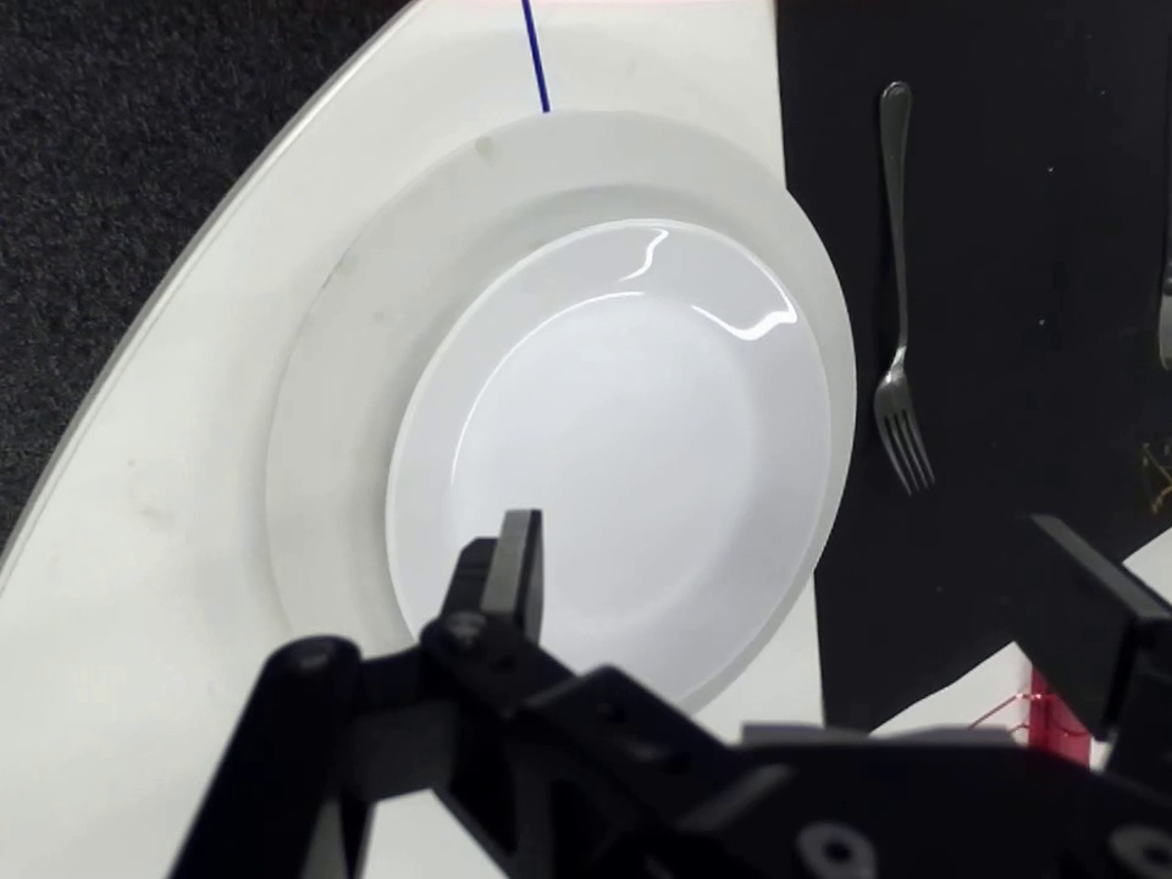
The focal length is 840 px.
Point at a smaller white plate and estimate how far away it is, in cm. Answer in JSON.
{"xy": [628, 429], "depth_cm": 31.3}
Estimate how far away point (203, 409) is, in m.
0.242
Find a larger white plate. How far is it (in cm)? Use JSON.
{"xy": [327, 379], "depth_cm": 24.1}
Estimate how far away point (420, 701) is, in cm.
10.9
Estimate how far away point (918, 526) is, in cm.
43.5
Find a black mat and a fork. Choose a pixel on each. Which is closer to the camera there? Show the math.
Black mat: at (1017, 220), depth ≈ 42.1 cm
Fork: at (896, 243), depth ≈ 37.3 cm
Comparison: 37.3 < 42.1
Closer: fork
